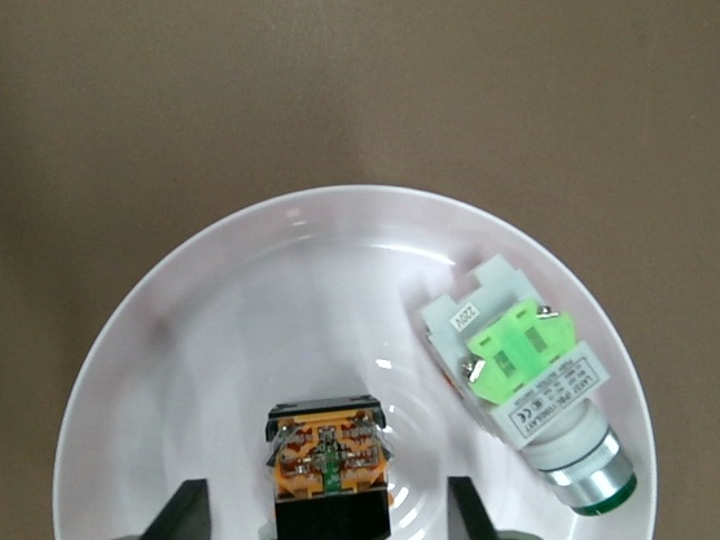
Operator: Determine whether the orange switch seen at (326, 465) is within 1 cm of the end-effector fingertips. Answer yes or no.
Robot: no
